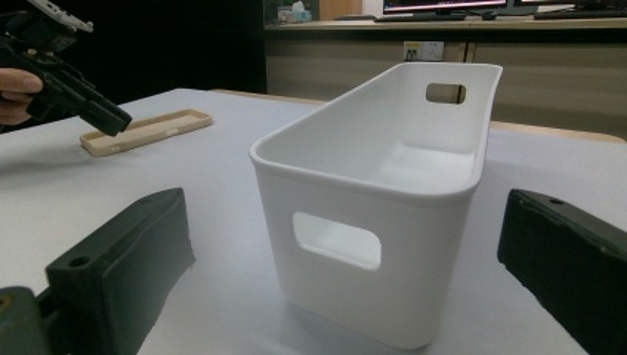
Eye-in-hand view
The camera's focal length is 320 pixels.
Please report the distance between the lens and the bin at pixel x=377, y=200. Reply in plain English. The depth is 4.6 in.
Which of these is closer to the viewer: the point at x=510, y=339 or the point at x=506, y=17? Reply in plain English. That's the point at x=510, y=339.
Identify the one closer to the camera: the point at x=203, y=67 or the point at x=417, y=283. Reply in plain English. It looks like the point at x=417, y=283 is nearer.
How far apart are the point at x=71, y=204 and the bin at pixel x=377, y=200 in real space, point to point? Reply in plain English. roughly 12.5 in
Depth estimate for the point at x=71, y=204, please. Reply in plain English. About 12.1 in.
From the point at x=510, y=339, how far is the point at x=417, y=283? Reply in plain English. It comes to 3.4 in.
